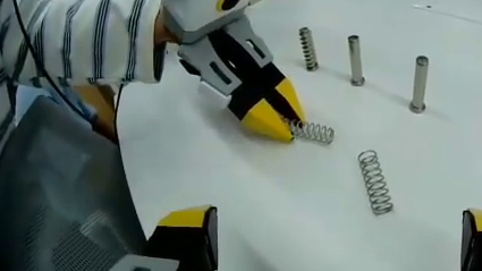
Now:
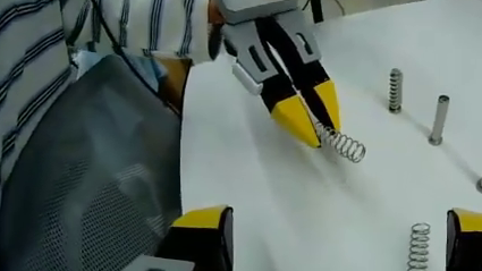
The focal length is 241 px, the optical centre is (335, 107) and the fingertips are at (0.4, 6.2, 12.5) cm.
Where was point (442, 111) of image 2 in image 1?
[356, 52]
